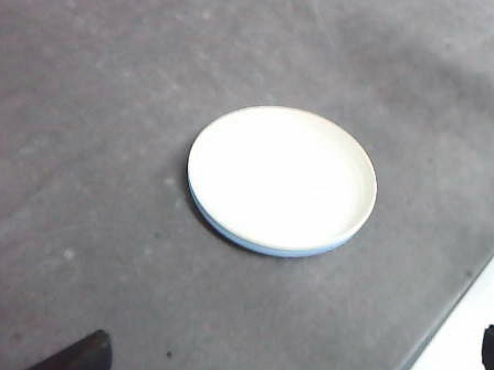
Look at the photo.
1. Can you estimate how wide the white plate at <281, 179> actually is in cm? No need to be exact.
I'd put it at 21 cm.
